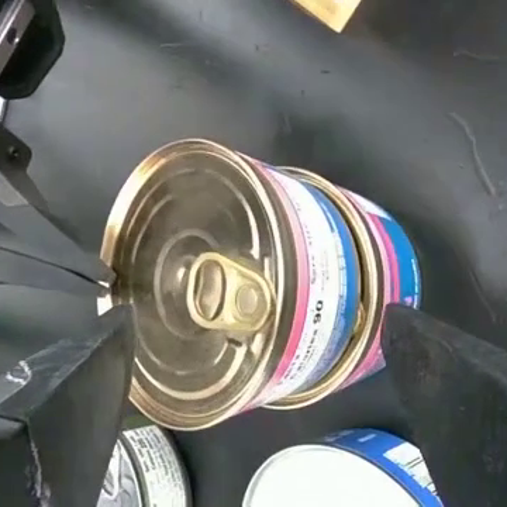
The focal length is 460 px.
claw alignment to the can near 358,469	right: 3.2 centimetres, down: 6.2 centimetres
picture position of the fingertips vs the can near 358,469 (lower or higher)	higher
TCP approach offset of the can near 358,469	1.8 centimetres
